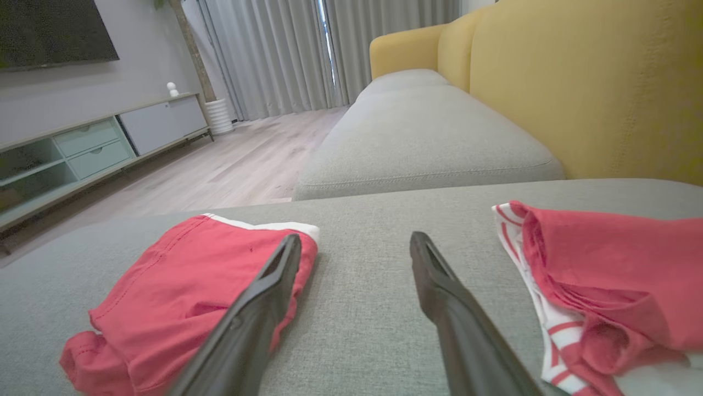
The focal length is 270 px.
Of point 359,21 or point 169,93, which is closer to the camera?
point 169,93

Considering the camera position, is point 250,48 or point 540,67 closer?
point 540,67

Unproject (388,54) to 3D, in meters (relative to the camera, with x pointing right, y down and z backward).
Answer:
(0.331, -1.495, -2.421)

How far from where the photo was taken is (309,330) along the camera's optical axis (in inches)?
7.68

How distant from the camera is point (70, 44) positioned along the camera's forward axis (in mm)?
1765

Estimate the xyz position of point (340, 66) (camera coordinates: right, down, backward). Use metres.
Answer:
(-0.135, -1.869, -3.285)

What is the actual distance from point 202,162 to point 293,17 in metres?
2.154

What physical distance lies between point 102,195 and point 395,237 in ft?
8.041

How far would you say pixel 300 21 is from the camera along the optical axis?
10.183 feet

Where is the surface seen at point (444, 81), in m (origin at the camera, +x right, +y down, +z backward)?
(0.511, -0.766, -1.488)

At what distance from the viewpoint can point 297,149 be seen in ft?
6.782

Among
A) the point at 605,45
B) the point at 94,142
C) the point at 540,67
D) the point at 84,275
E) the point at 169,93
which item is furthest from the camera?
the point at 169,93

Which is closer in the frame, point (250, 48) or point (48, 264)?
point (48, 264)

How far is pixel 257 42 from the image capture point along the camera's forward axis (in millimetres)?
3286

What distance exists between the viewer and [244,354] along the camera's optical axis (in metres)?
0.063

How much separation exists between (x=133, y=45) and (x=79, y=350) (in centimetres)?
322.8

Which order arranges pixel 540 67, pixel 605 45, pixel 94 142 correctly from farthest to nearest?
1. pixel 94 142
2. pixel 540 67
3. pixel 605 45

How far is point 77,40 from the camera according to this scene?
180.2cm

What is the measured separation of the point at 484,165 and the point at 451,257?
1.105 ft

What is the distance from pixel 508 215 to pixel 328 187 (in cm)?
38.1

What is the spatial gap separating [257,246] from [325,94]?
3.643 metres

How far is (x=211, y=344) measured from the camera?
6.3 cm

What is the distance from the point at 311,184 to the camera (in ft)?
1.870
